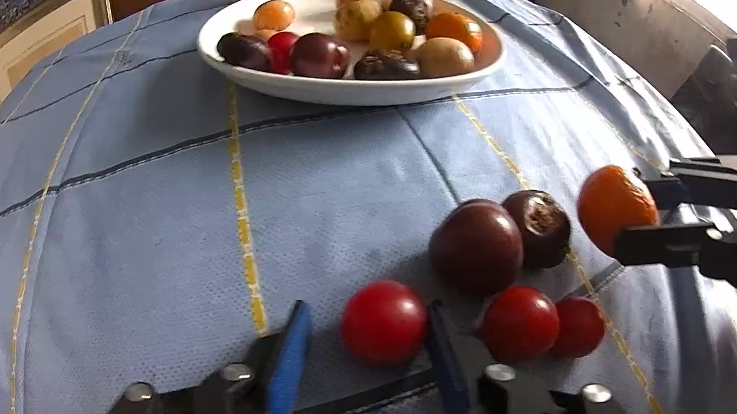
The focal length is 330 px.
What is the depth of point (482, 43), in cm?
24.1
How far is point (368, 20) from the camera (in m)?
0.23
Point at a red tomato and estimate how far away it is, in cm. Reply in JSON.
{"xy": [382, 323], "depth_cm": 10.3}
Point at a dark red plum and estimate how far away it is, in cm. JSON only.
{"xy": [476, 247], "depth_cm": 11.8}
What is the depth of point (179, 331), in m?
0.12
